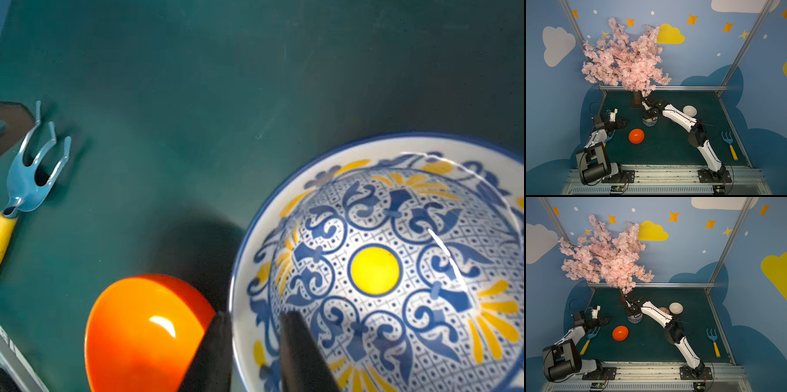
forward reach from fingertips to the glossy orange bowl located at <144, 354>: 86 mm
the glossy orange bowl located at <144, 354> alignment move from the gripper axis: 89 mm to the left, 140 mm down
end effector tip to the blue-and-yellow bowl located at <430, 282> distance: 89 mm
